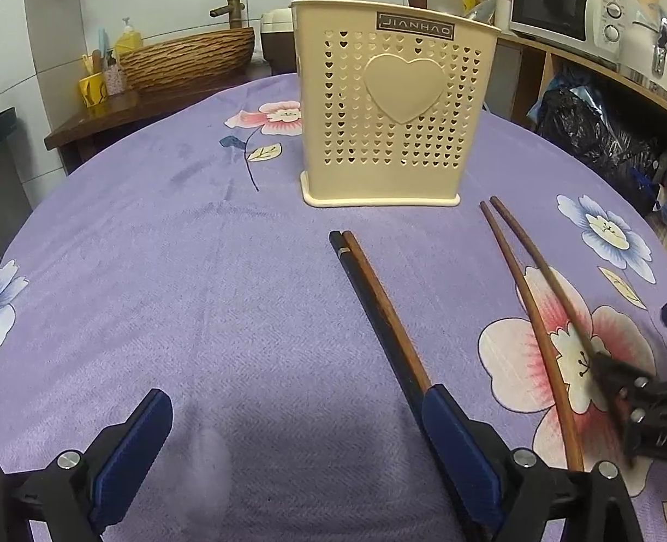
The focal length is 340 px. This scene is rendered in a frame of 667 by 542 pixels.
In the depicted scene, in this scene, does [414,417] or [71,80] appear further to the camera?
[71,80]

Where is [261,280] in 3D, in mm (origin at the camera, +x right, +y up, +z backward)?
(-42, -5, -194)

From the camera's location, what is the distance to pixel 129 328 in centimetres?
16.1

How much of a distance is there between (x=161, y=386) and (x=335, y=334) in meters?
0.091

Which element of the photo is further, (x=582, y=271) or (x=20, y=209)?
(x=20, y=209)

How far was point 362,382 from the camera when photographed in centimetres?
15.0

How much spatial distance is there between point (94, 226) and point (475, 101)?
31.9 centimetres

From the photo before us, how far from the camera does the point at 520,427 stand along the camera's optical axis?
0.433 feet

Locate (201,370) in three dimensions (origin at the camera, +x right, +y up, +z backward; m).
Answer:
(-0.063, -0.048, -0.147)

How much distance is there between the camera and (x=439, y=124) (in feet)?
0.720

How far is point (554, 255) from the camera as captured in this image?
23.4 centimetres

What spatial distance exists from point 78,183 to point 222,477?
1.213 feet

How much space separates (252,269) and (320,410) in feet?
0.324

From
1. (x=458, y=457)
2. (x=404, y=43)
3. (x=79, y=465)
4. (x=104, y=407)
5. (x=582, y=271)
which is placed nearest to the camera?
(x=79, y=465)

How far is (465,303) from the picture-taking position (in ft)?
0.624

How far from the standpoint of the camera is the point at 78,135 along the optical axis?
0.603 m

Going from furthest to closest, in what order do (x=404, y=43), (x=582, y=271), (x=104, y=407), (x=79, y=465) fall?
(x=582, y=271)
(x=404, y=43)
(x=104, y=407)
(x=79, y=465)

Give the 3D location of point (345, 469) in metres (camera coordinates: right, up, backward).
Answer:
(0.007, -0.080, -0.118)

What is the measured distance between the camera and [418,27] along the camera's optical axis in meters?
0.166

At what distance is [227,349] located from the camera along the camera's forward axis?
0.517 feet

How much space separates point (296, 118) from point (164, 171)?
19.9 cm

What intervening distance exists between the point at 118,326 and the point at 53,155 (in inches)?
34.67

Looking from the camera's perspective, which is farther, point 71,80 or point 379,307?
point 71,80
